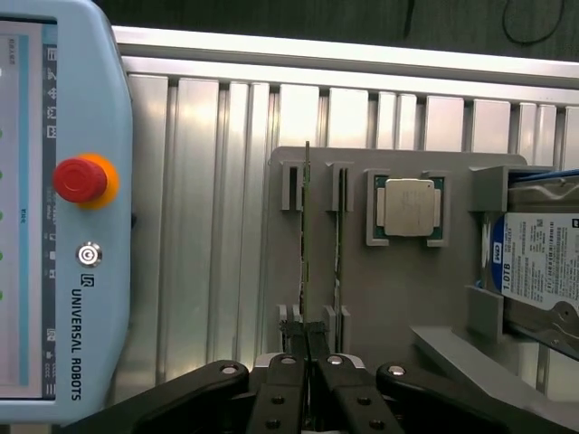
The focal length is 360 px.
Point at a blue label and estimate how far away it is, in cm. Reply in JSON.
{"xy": [498, 239], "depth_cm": 25.9}
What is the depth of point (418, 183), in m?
0.268
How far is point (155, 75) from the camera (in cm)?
27.8
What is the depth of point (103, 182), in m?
0.230
